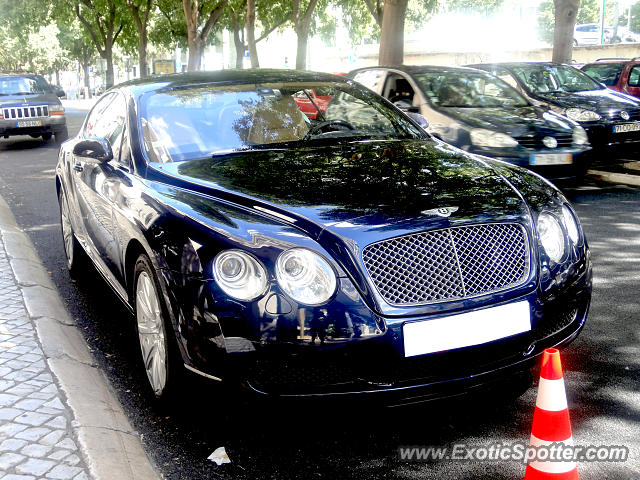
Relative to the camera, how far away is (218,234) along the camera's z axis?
3.08 meters

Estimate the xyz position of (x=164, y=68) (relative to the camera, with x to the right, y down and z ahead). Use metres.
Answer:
(-8.50, -9.38, 41.28)

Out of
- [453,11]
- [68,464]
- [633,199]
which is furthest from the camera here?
[453,11]

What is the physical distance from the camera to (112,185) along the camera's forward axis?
4312 millimetres

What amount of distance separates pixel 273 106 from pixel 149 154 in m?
0.86

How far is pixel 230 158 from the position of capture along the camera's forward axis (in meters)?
4.06

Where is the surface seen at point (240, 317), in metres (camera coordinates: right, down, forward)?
(-0.31, 0.30, 2.90)

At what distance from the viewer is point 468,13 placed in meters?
67.8

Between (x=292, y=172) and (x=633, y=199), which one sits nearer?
(x=292, y=172)

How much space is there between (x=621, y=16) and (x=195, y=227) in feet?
271

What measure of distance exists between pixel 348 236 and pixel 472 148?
660 cm

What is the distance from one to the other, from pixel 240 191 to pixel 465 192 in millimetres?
1014

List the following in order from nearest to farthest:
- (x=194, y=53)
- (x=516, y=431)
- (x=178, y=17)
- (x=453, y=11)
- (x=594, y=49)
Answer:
(x=516, y=431)
(x=194, y=53)
(x=594, y=49)
(x=178, y=17)
(x=453, y=11)

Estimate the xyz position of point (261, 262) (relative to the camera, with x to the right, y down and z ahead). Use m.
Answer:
(-0.23, 0.09, 2.96)

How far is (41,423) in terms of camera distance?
10.5ft

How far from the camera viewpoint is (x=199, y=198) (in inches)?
136

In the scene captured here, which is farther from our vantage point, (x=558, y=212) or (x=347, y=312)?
(x=558, y=212)

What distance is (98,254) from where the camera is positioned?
4.74 m

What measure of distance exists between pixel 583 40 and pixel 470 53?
10.7 meters

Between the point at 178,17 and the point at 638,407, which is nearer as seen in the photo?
the point at 638,407

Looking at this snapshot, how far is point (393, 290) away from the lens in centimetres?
296

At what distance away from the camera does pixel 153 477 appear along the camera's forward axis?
2.95 m

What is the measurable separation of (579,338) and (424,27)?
55.1m
